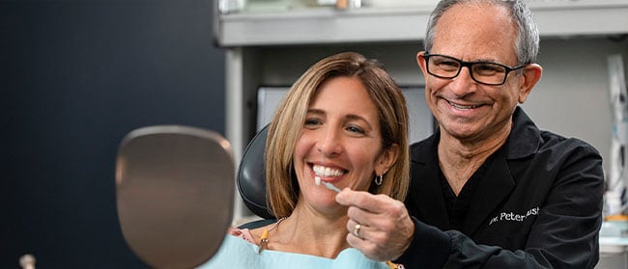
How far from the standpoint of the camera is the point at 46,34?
415 centimetres

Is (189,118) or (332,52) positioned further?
(189,118)

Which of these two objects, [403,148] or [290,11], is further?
[290,11]

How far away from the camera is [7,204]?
416 cm

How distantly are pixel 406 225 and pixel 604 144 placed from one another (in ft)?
6.75

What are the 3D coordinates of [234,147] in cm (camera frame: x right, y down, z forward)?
(-27, 5, 313)

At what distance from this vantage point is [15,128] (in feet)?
13.6

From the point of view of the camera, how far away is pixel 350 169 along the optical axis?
1535mm

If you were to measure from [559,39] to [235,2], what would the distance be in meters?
1.09

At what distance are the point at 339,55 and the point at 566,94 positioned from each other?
1696mm

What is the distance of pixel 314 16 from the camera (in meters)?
3.02

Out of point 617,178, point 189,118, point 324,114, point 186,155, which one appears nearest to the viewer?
point 186,155

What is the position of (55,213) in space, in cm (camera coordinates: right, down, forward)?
(-115, 35, 412)

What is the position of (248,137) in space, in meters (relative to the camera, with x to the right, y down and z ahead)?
(-0.23, 0.01, 3.21)

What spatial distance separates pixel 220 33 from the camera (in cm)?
308

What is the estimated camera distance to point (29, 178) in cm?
415

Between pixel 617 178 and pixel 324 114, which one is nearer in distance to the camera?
pixel 324 114

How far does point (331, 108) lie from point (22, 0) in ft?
9.91

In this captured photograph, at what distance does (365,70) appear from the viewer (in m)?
1.60

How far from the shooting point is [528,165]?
1779 mm

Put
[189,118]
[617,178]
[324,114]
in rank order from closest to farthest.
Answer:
[324,114], [617,178], [189,118]

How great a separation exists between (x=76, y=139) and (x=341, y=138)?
2.79 m

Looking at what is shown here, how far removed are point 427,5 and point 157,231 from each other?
2.36m
